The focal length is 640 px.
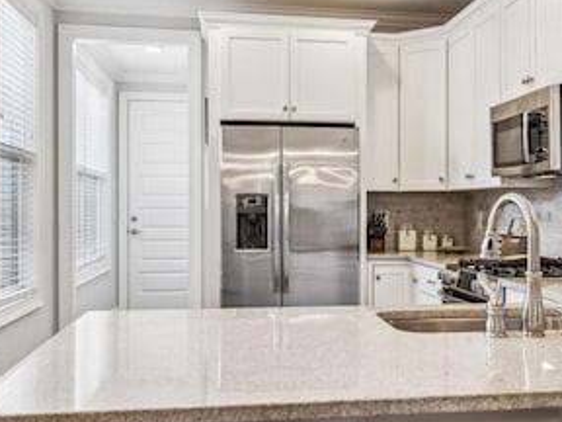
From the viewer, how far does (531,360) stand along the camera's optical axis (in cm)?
135

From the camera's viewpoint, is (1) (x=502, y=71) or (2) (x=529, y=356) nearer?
(2) (x=529, y=356)

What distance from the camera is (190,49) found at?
15.4 ft

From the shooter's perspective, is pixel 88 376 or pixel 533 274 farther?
pixel 533 274

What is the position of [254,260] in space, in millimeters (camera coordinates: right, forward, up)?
(-156, 4143, -316)

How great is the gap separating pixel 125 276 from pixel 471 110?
4256 millimetres

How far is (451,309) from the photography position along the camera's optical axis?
2083mm

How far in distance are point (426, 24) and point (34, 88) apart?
278cm

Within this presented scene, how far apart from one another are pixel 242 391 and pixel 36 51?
12.1ft

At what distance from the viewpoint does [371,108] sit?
4458 mm

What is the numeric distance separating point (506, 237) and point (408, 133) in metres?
1.17

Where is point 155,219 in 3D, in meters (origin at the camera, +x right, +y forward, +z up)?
(-1.29, 6.90, -0.09)

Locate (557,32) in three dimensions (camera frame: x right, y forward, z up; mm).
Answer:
(1280, 2852, 827)

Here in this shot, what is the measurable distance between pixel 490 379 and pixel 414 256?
302cm

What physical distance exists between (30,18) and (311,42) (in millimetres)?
1742

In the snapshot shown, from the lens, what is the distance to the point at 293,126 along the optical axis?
4.21 metres

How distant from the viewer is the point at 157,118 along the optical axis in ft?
22.8

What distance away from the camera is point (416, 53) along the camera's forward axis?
4.41 metres

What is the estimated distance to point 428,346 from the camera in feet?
4.92

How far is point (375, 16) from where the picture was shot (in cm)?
474

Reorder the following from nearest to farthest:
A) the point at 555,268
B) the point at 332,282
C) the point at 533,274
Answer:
1. the point at 533,274
2. the point at 555,268
3. the point at 332,282

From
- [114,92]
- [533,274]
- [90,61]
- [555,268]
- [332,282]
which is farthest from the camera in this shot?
[114,92]
